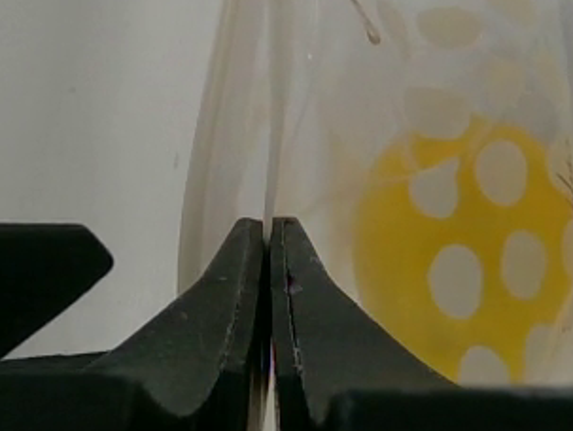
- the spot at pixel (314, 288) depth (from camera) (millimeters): 107
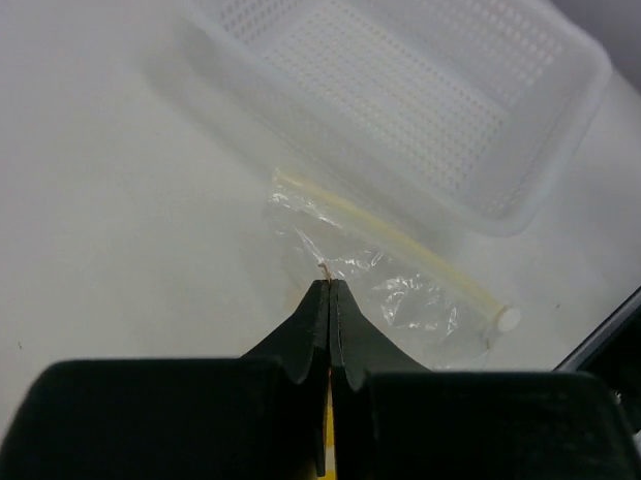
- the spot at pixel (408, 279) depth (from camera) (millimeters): 381
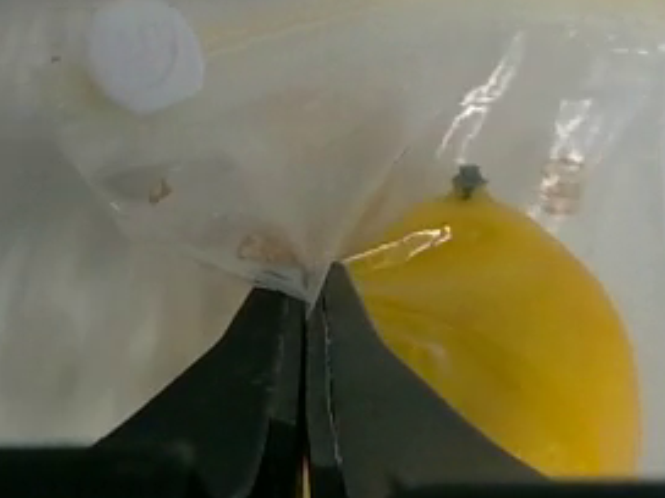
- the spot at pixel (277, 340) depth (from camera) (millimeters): 109
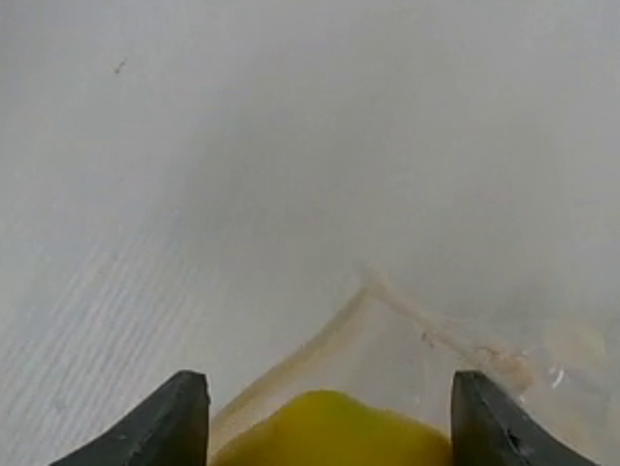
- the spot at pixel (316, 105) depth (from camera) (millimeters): 271
